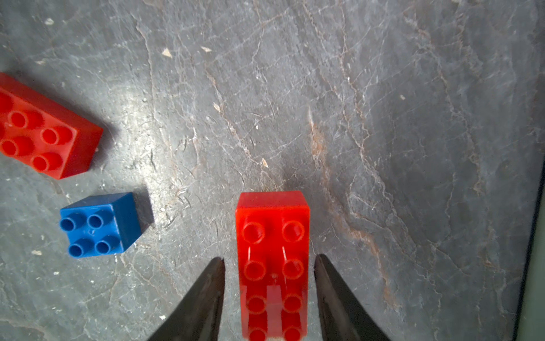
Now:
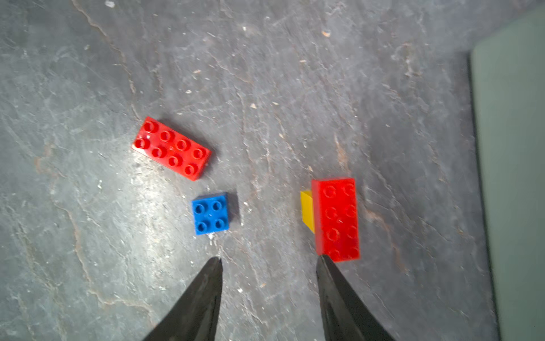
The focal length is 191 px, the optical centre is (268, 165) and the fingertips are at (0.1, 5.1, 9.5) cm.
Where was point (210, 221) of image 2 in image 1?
[93, 240]
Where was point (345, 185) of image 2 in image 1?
[287, 222]
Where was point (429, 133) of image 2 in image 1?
[473, 114]
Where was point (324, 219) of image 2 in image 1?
[241, 267]
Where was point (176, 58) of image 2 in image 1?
out of view
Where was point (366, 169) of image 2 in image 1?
[355, 167]
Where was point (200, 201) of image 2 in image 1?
[72, 212]
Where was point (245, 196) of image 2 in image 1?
[161, 199]
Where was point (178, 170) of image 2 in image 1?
[24, 162]
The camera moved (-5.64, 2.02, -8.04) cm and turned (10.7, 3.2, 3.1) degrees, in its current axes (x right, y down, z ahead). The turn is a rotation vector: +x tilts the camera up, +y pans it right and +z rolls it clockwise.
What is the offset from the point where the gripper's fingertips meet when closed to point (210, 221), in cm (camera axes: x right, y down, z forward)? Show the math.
In image 1: (93, 240)
Lens distortion: small
Without the rotation = (93, 240) rotated by (-10.7, -3.2, -3.1) degrees = (57, 303)
Parallax in x = 57 - 210 = -153 px
Pixels from centre = 57 - 268 = -211 px
Depth = (focal length * move right - pixels from centre * move ahead) / parallax = (191 * (-5.64) - (-211) * (-8.04)) / (-153) = (-1077.24 - 1696.44) / (-153) = -2773.68 / (-153) = 18.1 cm
Right of the camera: about -5.5 cm
Down from the camera: about 5.0 cm
From the fingertips = (right, down, depth) - fingertips = (-5.5, 5.0, 18.1) - (0.1, 5.1, 9.5) = (-5.6, -0.1, 8.6) cm
Between the fingers? no
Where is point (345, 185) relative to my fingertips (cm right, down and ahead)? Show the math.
In image 1: (287, 222)
Lens distortion: small
Without the rotation = (287, 222) rotated by (-10.7, -3.2, -3.1) degrees = (282, 262)
Parallax in y = 262 - 185 = 77 px
Pixels from centre = 262 - 165 = 97 px
Depth = (focal length * move down - pixels from centre * move ahead) / parallax = (191 * 2.02 - 97 * (-8.04)) / 77 = (385.82 - (-779.88)) / 77 = 1165.7 / 77 = 15.1 cm
Right of the camera = (x - centre x) * depth / focal length = (345 - 268) * 15.1 / 191 = 6.1 cm
Down from the camera = (y - centre y) * depth / focal length = (185 - 165) * 15.1 / 191 = 1.6 cm
From the fingertips = (right, down, depth) - fingertips = (6.1, 1.6, 15.1) - (0.1, 5.1, 9.5) = (6.0, -3.5, 5.6) cm
Between the fingers? no
